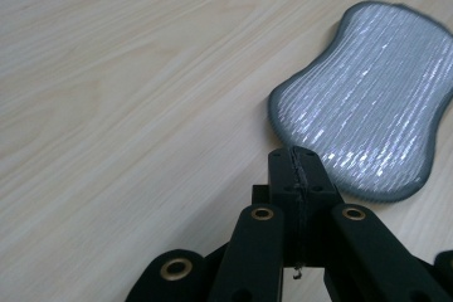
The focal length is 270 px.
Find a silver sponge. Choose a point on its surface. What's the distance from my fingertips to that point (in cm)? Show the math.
Where the fingertips would meet: pixel (291, 166), depth ≈ 11.2 cm
Silver sponge: pixel (356, 110), depth ≈ 16.2 cm
Ahead = object depth − fingertip depth = 16.2 − 11.2 = 5.0 cm
Right of the fingertips ≈ 4.4 cm
Down from the fingertips ≈ -3.1 cm
Distance = √(ahead² + right² + down²) = √(5.0² + 4.4² + (-3.1)²) = 7.3 cm
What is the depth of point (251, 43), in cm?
20.1
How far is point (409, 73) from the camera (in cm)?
18.2
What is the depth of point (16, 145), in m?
0.145
